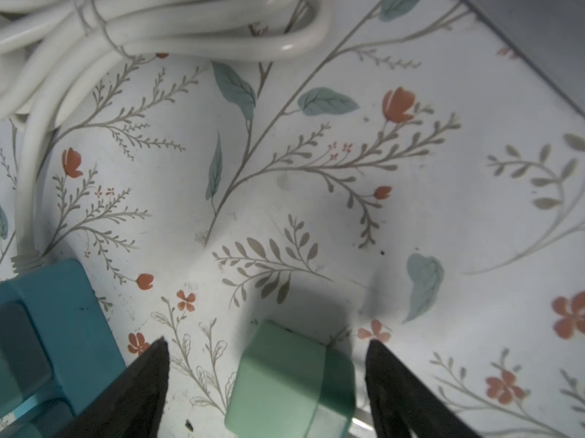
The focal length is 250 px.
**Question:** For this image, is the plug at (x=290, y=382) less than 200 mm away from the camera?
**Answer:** yep

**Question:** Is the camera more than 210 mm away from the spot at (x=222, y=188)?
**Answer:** nope

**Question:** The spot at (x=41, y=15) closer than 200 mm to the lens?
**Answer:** yep

